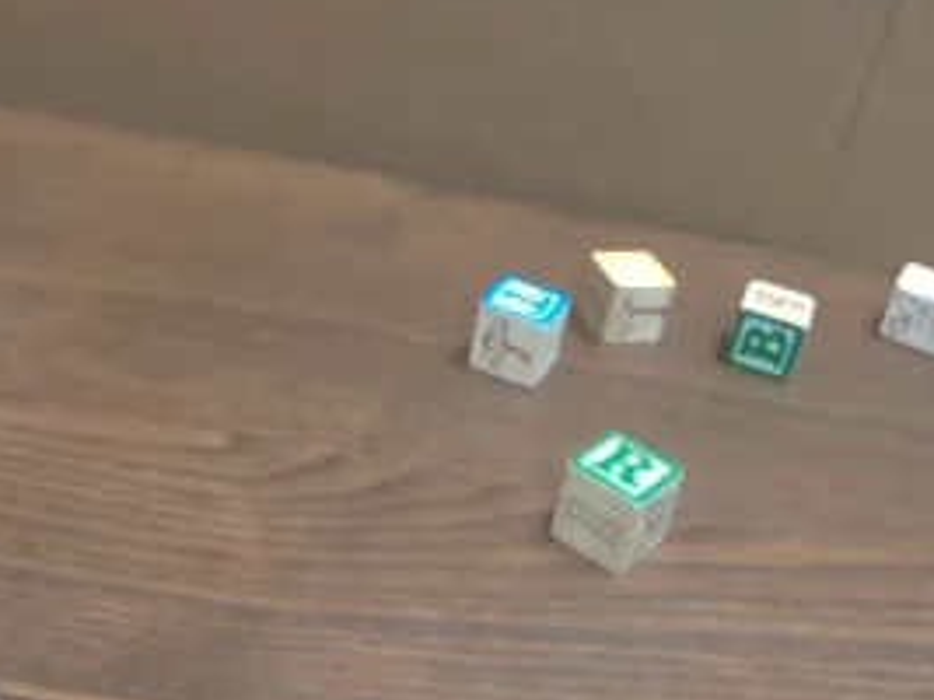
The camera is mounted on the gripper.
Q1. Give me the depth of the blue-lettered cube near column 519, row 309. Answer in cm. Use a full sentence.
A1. The distance between the lens and the blue-lettered cube near column 519, row 309 is 45.0 cm.

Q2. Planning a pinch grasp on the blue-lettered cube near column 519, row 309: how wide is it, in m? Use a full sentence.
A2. In reality, the blue-lettered cube near column 519, row 309 is 0.035 m wide.

